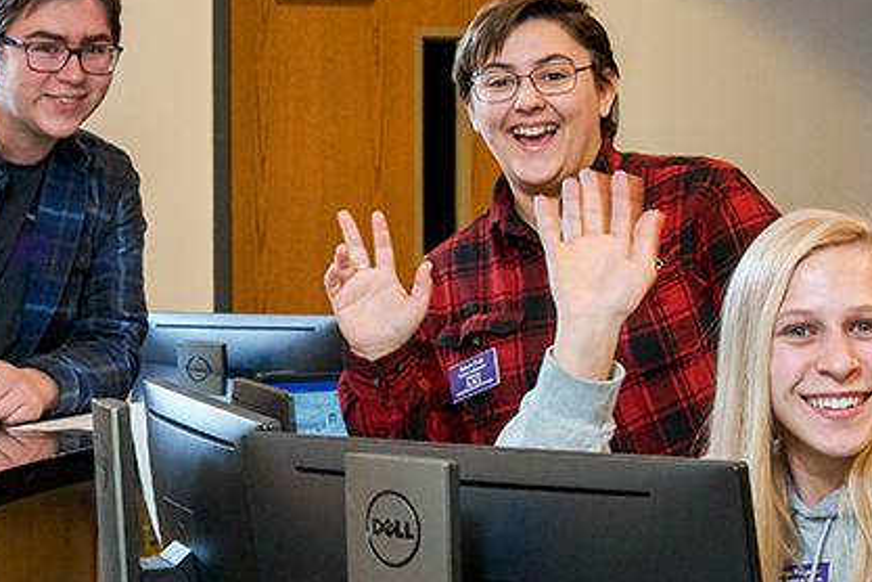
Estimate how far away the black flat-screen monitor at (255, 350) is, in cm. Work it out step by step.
Edge pixels: (144, 345), (343, 345)
Physical size: about 33.9 cm
Size in pixels = 343 - 144 = 199 px
Focal length: about 2430 px
Depth = focal length * physical size / size in pixels = 2430 * 33.9 / 199 = 414.0 cm
